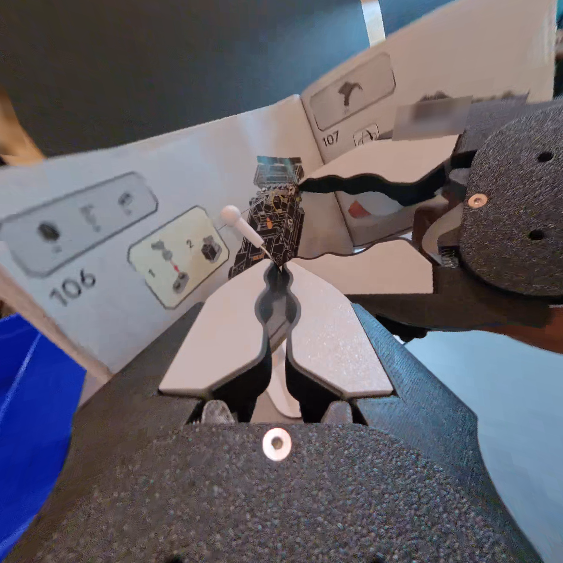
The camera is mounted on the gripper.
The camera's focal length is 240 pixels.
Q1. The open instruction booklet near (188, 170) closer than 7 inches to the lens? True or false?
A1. True.

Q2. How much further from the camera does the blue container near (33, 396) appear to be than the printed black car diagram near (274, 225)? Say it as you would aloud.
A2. Five inches.

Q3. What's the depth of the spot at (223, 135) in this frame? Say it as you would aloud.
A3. Five inches.

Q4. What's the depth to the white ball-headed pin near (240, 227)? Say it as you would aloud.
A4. Five inches.

